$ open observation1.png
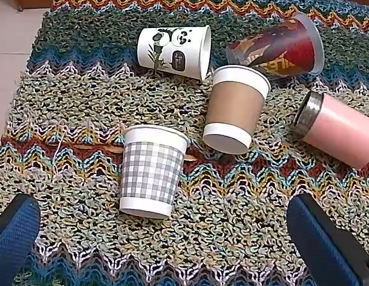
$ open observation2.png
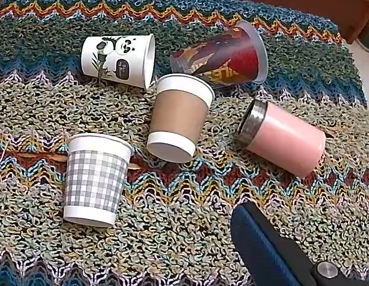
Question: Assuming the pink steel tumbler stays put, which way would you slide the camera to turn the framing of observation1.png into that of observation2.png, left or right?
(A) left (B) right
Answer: (B)

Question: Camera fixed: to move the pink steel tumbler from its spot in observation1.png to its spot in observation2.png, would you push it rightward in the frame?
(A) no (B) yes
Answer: (A)

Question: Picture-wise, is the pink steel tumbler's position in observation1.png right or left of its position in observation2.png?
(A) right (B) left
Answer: (A)

